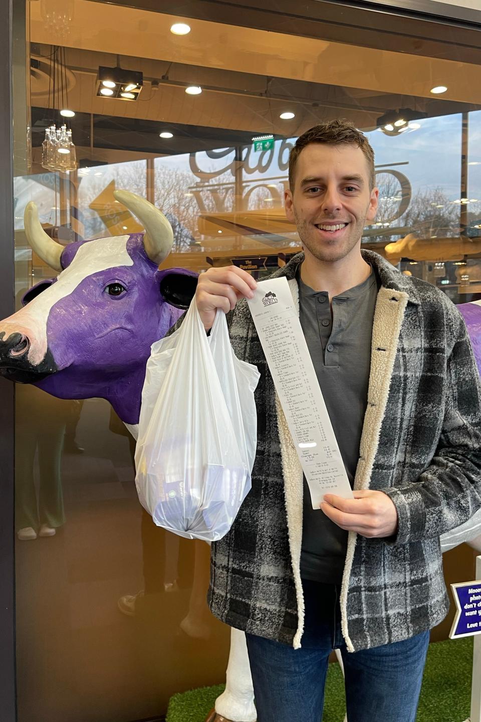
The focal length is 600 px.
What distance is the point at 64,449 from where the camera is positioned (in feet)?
6.55

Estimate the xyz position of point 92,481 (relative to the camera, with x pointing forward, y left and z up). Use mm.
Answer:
(2043, 505, -411)

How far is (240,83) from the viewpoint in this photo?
2.14 m

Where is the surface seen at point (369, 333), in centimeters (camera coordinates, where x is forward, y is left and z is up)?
(108, -23, 5)

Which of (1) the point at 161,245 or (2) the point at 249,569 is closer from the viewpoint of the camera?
(2) the point at 249,569

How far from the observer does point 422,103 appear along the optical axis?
2381mm

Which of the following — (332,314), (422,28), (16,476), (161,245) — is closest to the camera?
(332,314)

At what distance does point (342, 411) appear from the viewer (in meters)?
1.07

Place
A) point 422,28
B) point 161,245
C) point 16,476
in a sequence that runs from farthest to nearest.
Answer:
point 422,28, point 16,476, point 161,245

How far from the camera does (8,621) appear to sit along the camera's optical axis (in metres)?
1.87

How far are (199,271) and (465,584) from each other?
4.22 feet

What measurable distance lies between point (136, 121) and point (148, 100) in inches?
3.4

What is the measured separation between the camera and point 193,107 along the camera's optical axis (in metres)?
2.07

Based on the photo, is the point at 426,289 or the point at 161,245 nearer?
the point at 426,289

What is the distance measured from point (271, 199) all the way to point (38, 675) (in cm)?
186

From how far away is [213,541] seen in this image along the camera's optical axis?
3.74ft

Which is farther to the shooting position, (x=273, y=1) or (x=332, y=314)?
(x=273, y=1)

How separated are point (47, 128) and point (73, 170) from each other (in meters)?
0.14

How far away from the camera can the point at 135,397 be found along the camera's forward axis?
5.38 feet

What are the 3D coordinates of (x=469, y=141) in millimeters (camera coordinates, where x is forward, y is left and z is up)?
(2463, -941, 902)

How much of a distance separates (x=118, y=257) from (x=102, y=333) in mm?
205

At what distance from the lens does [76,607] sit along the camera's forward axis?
2088mm

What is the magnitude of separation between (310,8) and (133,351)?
4.89ft
